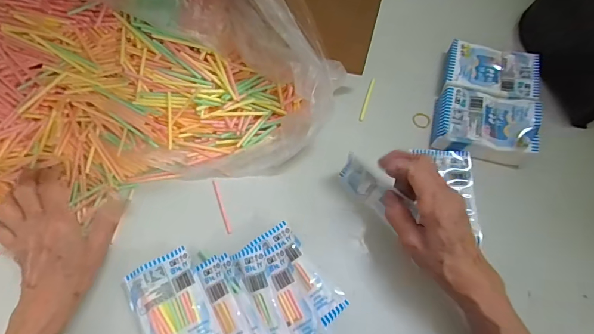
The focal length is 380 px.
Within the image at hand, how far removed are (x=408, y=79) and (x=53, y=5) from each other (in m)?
0.425

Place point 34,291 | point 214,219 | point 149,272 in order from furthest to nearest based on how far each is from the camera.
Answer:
point 214,219
point 149,272
point 34,291

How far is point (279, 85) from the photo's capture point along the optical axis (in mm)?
444

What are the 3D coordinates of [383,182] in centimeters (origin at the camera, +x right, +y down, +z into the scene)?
(8.8, 1.6, 38.7)

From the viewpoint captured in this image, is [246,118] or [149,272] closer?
[149,272]

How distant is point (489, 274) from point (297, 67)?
254 millimetres

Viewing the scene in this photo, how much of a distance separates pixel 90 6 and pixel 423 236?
413 mm

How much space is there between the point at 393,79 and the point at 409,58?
0.149ft

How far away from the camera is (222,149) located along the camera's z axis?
16.94 inches

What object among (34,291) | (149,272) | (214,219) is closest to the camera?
(34,291)

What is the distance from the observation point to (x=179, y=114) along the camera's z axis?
42.5 cm

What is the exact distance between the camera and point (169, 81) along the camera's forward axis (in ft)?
1.386

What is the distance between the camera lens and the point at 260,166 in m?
0.418

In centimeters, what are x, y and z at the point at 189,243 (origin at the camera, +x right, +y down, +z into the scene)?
(-11.4, 8.1, 40.4)

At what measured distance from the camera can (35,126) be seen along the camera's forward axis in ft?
1.344

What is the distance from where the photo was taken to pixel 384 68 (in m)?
0.524

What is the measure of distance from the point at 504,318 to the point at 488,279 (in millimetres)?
34

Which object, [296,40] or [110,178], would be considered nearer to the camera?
[296,40]

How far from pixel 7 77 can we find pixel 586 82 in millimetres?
639

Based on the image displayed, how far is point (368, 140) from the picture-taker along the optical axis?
449 millimetres

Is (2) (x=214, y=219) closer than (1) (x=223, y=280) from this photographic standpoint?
No

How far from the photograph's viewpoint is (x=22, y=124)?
0.412 metres

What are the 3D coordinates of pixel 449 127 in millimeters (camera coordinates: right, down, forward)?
(175, -46, 436)
